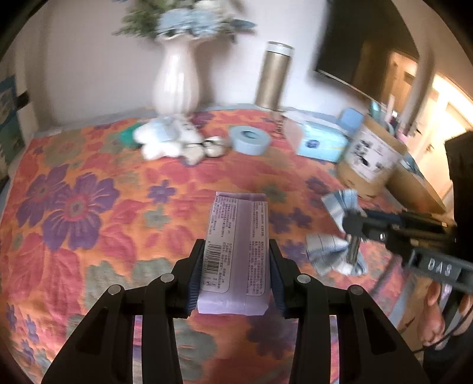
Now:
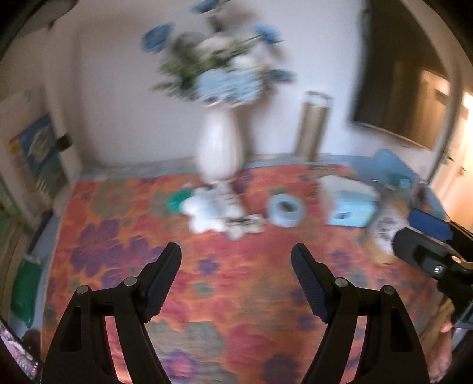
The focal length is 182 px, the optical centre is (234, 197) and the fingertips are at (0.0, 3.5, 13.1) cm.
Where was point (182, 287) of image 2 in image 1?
[130, 218]
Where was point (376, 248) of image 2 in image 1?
[355, 176]
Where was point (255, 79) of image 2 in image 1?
[216, 18]
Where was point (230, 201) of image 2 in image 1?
[187, 126]
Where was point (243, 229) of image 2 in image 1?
[202, 151]
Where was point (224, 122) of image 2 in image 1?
[183, 56]
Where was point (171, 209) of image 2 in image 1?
[123, 141]
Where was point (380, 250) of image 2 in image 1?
[360, 176]
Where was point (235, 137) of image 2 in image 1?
[193, 75]
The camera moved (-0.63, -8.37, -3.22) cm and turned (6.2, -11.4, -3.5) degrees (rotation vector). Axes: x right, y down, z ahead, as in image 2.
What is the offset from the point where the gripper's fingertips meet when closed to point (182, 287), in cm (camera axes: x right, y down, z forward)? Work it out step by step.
In image 1: (130, 218)
Lens distortion: too large to triangulate
Depth ≈ 21.0 cm
Right of the camera ≈ -6.8 cm
Down from the camera ≈ 11.8 cm
From the fingertips = (right, down, depth) - fingertips = (-6.8, 11.8, 21.0) - (0.0, 3.5, 13.1) = (-6.8, 8.3, 7.9) cm
Would closing now pinch that exact spot? no
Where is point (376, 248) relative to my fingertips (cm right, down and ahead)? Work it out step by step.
In image 1: (355, 176)
Lens distortion: too large to triangulate
Depth ≈ 23.0 cm
Right of the camera ≈ 24.2 cm
Down from the camera ≈ 8.8 cm
From the fingertips = (right, down, depth) - fingertips = (24.2, 8.8, 23.0) - (0.0, 3.5, 13.1) = (24.2, 5.3, 9.9) cm
Would closing now pinch that exact spot? no
